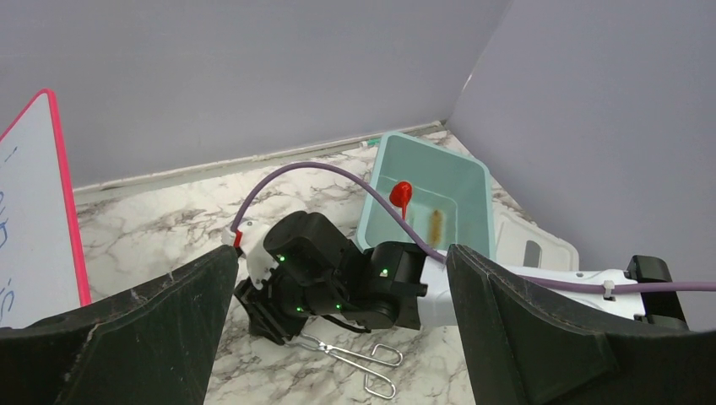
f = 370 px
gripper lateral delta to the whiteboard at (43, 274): 26.7 centimeters to the left
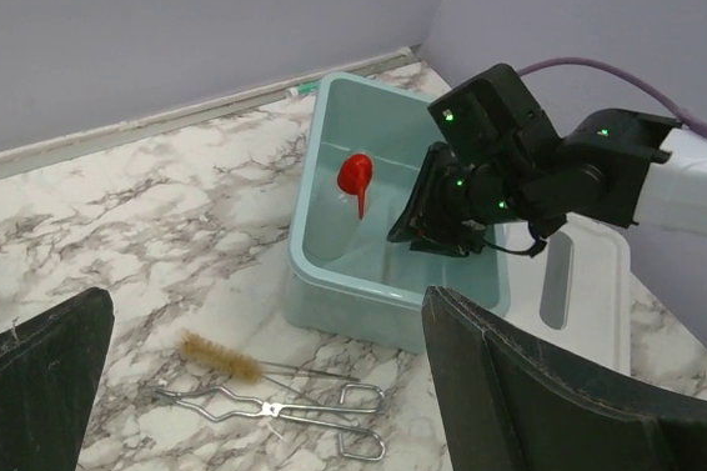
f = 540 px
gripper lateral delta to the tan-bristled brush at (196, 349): 8.9 centimeters to the left
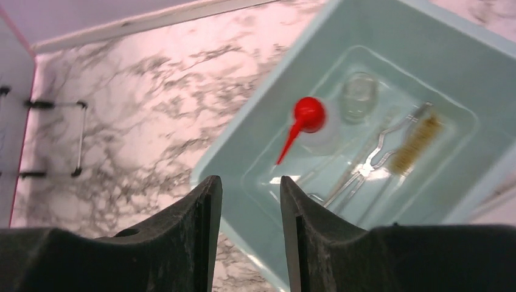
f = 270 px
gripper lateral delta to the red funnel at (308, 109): 5.2 centimeters to the right
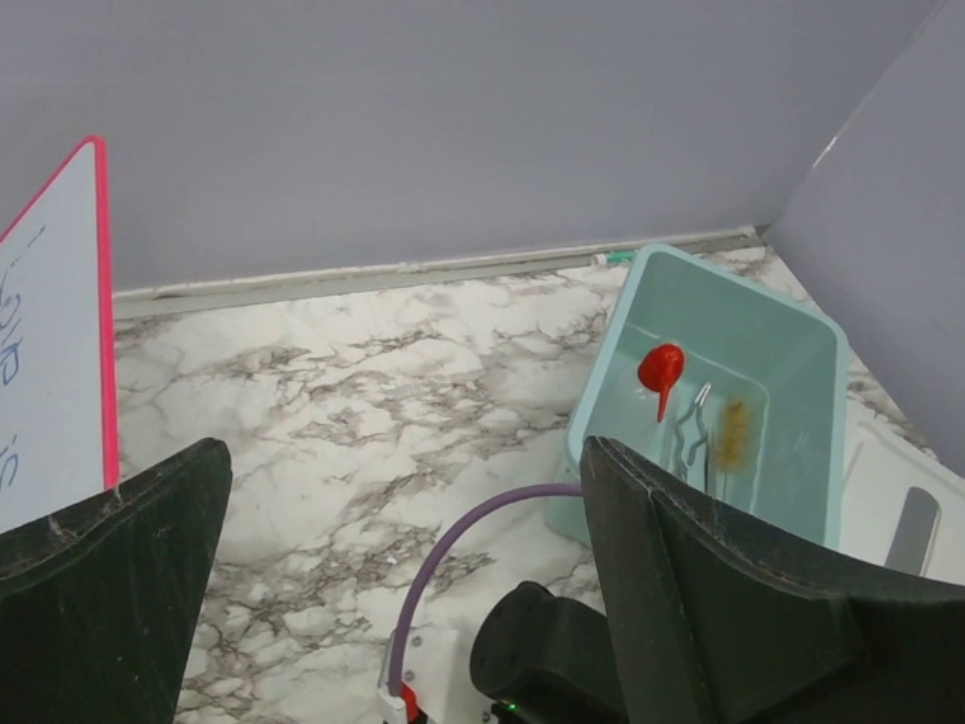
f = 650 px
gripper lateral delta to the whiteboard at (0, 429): 26.5 centimeters to the left
